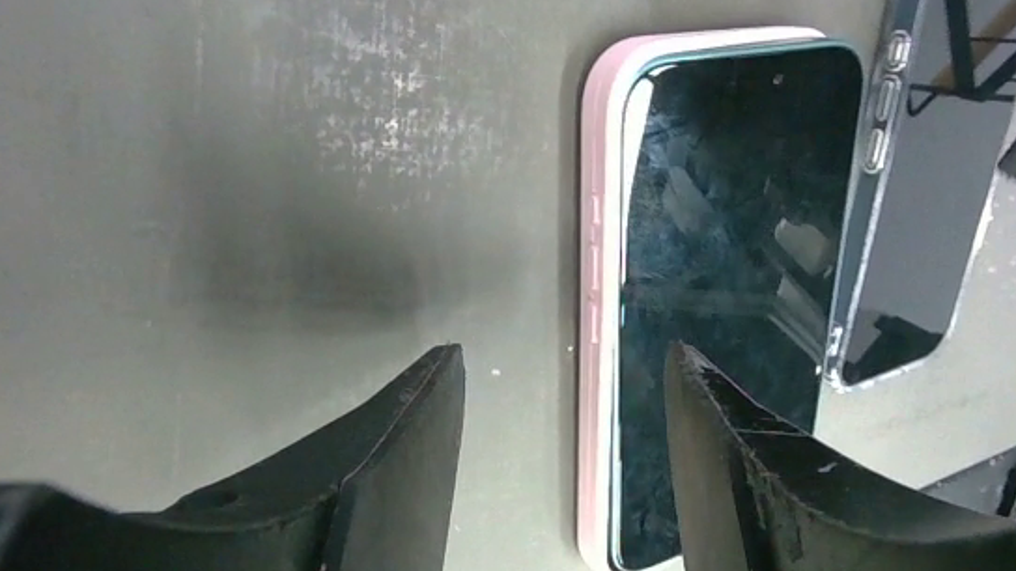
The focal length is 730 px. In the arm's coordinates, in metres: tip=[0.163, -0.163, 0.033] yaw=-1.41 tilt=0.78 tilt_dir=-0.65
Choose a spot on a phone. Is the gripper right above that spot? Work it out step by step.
Phone: pixel (719, 137)
Spot straight below the gripper: (501, 323)
Error right in the image ≈ 0.050 m
Error up in the image ≈ 0.040 m
Image right, in the arm's axes = (cos(yaw), sin(yaw)) = (cos(-1.41), sin(-1.41)) = (0.160, -0.987)
Image up, in the arm's axes = (-sin(yaw), cos(yaw)) = (0.987, 0.160)
Move = error right × image right + error up × image up = 0.050 × (0.160, -0.987) + 0.040 × (0.987, 0.160) = (0.047, -0.043) m
Goal = tip + move = (0.163, -0.163) + (0.047, -0.043) = (0.210, -0.206) m
Length of the move = √(0.047² + (-0.043)²) = 0.064 m
Lined up (within 0.02 m)? 0.064 ≥ 0.02, so no
